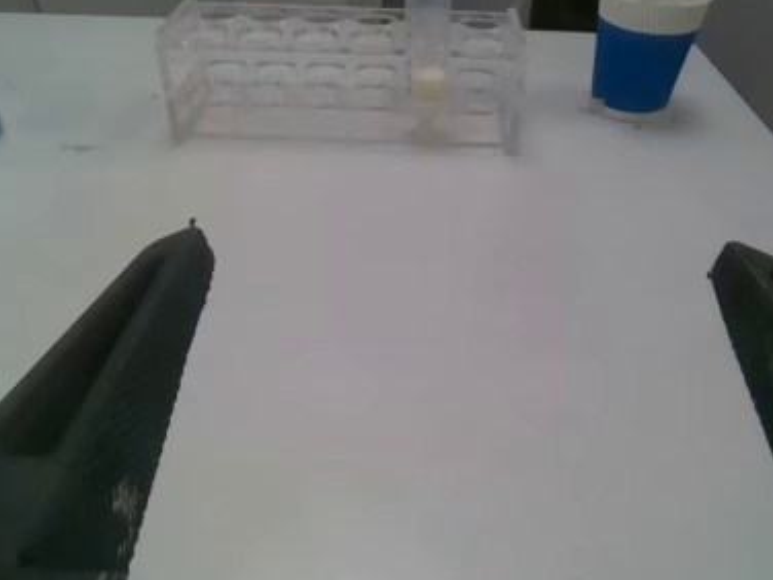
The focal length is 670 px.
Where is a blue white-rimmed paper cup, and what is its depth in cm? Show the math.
Location: (654, 3)
Edges: (598, 42), (688, 49)
Size in pixels = √((688 - 598)² + (49 - 42)²) = 90 px
Real size ≈ 6.2 cm
Distance from the camera = focal length · real size / size in pixels = 670 · 6.2 / 90 = 46.2 cm
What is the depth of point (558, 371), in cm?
30.6
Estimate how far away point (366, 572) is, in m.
0.232
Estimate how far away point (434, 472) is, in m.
0.264
